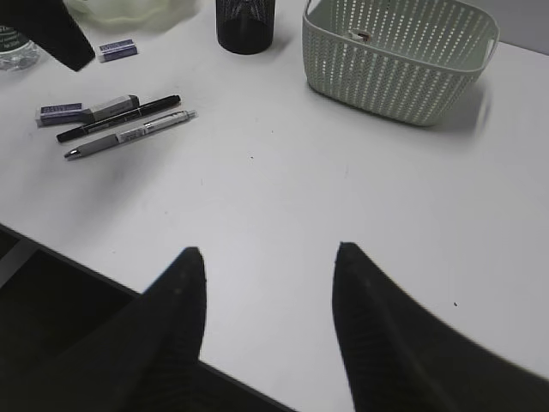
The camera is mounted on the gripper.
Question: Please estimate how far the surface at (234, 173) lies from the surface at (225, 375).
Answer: 7.7 inches

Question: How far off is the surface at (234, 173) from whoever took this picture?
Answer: 17.0 inches

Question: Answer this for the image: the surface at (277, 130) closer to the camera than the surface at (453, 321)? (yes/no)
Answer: No

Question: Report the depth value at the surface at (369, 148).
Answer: 18.3 inches

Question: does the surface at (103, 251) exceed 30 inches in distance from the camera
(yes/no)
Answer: No

